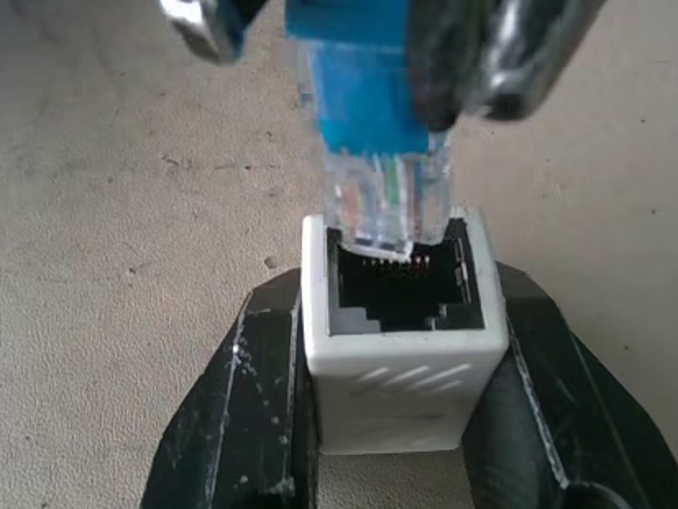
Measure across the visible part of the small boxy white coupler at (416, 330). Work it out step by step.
Actual span: about 2.1 cm
Opposite edges: (304, 336), (506, 327)
Apparent span = sqrt((506 - 304)^2 + (336 - 327)^2) = 202 px
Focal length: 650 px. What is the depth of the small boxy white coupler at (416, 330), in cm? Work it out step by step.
Distance from the camera = focal length * actual span / apparent span = 650 * 2.1 / 202 = 6.8 cm
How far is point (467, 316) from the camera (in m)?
0.069
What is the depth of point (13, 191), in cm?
11.3
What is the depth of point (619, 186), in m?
0.115
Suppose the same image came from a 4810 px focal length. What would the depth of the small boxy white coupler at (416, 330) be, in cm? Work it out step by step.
Distance from the camera = focal length * actual span / apparent span = 4810 * 2.1 / 202 = 50.0 cm
